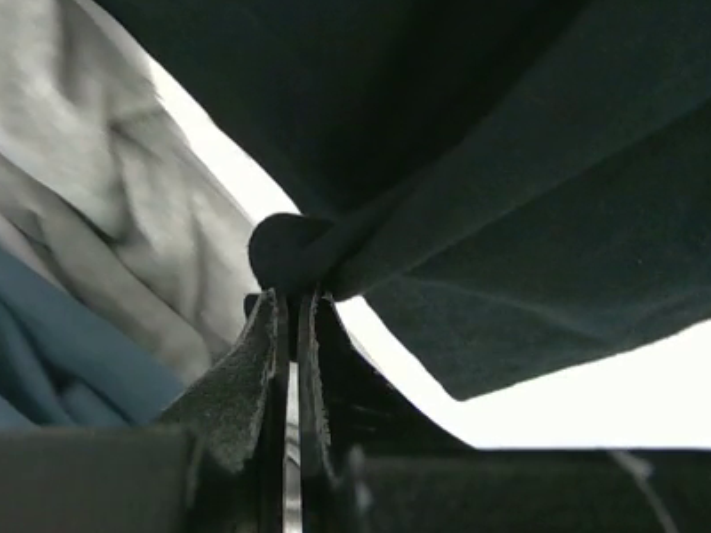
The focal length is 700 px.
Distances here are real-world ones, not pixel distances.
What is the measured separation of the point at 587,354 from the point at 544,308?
24mm

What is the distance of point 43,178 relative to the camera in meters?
0.180

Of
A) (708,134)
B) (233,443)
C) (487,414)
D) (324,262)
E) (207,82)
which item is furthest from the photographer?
(487,414)

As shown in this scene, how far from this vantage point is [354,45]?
0.182 meters

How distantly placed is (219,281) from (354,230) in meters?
0.085

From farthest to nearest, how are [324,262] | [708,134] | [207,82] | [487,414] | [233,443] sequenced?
[487,414] > [207,82] > [708,134] > [324,262] > [233,443]

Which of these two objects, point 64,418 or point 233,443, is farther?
point 64,418

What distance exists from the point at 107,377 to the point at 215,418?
130mm

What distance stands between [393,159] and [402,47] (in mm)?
30

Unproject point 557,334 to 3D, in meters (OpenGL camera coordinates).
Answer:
(0.060, -0.020, -0.215)

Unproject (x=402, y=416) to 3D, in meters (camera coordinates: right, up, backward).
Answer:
(0.005, -0.017, -0.083)

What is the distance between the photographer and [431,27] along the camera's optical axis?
17.6 centimetres

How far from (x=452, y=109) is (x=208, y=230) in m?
0.082

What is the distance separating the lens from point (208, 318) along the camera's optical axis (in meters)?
0.233

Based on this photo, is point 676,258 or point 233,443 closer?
point 233,443

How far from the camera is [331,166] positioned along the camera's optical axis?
0.198 metres

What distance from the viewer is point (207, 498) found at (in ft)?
0.130

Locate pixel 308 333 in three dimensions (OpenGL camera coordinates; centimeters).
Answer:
(-0.8, -1.1, -11.3)

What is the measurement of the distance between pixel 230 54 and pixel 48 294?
8.5cm

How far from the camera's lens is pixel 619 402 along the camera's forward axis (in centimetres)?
22.3

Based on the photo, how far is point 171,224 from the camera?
20.3cm

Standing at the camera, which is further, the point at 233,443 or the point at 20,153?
the point at 20,153

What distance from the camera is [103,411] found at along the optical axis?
0.196 m
